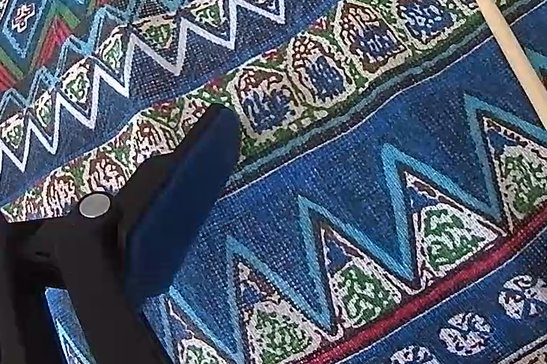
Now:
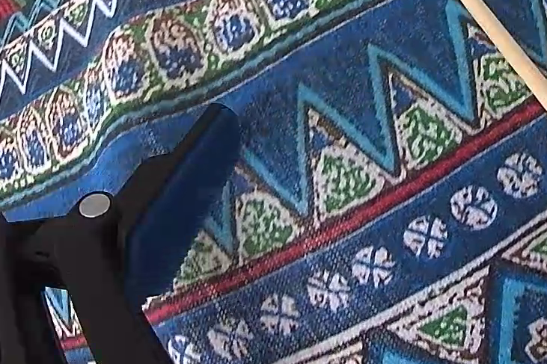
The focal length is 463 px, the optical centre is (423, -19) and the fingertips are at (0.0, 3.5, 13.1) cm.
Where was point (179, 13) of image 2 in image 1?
[111, 151]
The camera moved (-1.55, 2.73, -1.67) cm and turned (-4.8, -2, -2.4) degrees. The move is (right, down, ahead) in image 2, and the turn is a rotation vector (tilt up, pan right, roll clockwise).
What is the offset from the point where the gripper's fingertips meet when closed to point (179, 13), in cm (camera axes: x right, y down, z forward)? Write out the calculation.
In image 1: (111, 151)
Lens distortion: too large to triangulate
Depth ~ 13.1 cm
Right of the camera ~ -7.7 cm
Down from the camera ~ 1.0 cm
Offset = (right, down, depth) - fingertips = (-7.7, 1.0, 13.1) - (0.0, 3.5, 13.1) = (-7.7, -2.5, 0.0) cm
If I closed now, would that point be between the fingertips? no
